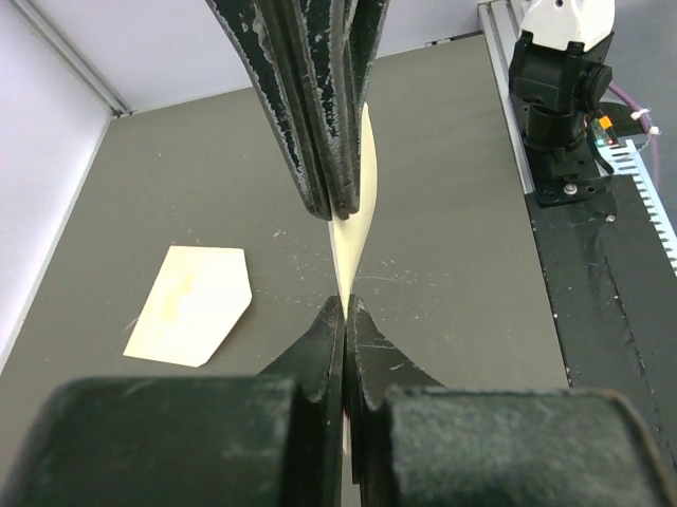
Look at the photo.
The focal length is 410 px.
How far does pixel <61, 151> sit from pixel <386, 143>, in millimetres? Approx. 587 mm.
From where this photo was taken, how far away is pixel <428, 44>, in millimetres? Approx. 670 mm.
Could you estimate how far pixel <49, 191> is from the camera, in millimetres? Approx. 700 mm.
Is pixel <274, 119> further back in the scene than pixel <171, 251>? No.
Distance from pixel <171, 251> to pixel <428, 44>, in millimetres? Approx. 519 mm.
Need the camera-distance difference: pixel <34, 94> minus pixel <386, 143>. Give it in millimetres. Approx. 110 mm.
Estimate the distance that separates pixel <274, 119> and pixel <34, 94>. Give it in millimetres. Approx. 823 mm.
